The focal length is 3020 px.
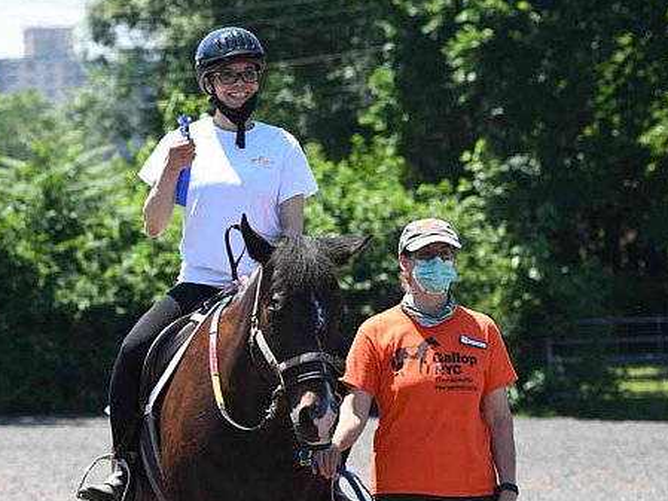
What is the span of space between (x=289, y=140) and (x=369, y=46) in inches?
2505

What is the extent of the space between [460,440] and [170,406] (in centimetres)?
191

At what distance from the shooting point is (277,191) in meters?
12.9

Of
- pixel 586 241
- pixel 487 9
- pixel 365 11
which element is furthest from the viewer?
pixel 365 11

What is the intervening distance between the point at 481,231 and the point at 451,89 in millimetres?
5019

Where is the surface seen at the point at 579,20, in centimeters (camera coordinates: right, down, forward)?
(355, -333, 4363)

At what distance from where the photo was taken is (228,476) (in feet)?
38.2

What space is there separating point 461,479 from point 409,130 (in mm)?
39244

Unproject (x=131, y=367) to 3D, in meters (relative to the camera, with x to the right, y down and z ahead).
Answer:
(-0.90, 0.52, 13.34)

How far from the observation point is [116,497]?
1317cm

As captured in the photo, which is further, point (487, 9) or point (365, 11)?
point (365, 11)

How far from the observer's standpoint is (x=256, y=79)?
1319 centimetres

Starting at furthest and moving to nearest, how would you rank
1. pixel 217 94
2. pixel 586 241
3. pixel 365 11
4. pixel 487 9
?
pixel 365 11 → pixel 586 241 → pixel 487 9 → pixel 217 94

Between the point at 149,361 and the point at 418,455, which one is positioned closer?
the point at 418,455

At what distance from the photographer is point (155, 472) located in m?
12.9

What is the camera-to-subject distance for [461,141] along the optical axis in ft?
169

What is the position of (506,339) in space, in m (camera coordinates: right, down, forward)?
(2.43, 1.26, 42.47)

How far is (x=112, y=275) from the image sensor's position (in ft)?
144

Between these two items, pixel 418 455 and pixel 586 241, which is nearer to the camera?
pixel 418 455

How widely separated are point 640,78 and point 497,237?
4532 mm

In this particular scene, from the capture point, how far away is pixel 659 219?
4704 cm

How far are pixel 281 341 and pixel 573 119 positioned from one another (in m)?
35.1

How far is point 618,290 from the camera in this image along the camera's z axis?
180ft
